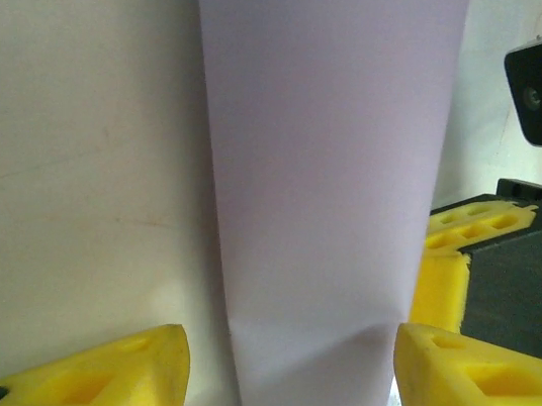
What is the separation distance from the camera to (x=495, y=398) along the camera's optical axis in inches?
2.34

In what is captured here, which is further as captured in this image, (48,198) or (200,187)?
(200,187)

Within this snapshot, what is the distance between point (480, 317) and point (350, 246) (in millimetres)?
60

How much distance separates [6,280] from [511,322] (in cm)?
14.2

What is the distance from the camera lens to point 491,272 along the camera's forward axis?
0.124 metres

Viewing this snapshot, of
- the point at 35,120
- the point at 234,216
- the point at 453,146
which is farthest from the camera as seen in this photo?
the point at 453,146

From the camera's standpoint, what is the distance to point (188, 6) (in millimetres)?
87

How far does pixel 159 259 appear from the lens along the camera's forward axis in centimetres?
9.5

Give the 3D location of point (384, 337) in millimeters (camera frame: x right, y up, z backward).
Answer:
(33, -39, -115)

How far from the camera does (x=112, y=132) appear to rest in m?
0.082

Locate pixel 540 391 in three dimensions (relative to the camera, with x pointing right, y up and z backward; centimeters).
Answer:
(4.4, -3.1, -6.3)

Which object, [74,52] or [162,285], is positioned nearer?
[74,52]

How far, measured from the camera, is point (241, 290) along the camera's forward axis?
102mm

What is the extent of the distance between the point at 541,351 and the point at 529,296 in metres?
0.022

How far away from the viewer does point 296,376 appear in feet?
0.379

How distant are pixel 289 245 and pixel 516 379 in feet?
0.176

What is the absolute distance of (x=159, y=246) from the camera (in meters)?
0.095

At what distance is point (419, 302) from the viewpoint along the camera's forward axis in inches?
5.27

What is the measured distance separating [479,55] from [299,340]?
0.544 ft

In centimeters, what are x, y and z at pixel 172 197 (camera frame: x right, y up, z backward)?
(-2.3, 0.1, -9.4)

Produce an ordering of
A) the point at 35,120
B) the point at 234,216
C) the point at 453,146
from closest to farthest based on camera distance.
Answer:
the point at 35,120
the point at 234,216
the point at 453,146

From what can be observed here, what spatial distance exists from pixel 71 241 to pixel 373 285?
75 mm

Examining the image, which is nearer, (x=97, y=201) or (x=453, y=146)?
(x=97, y=201)
